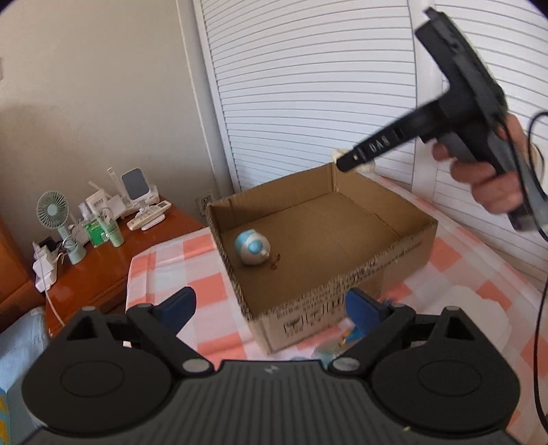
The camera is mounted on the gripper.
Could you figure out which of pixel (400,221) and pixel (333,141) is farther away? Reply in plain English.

I think pixel (333,141).

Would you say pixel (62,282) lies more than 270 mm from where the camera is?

yes

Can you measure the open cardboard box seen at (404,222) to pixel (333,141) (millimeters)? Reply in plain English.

Approximately 365 mm.

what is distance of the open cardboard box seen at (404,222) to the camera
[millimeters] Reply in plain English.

Somewhere near 335 mm.

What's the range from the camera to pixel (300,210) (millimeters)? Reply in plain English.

Roughly 461 mm.

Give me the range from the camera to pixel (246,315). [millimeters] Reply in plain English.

Around 220 mm.

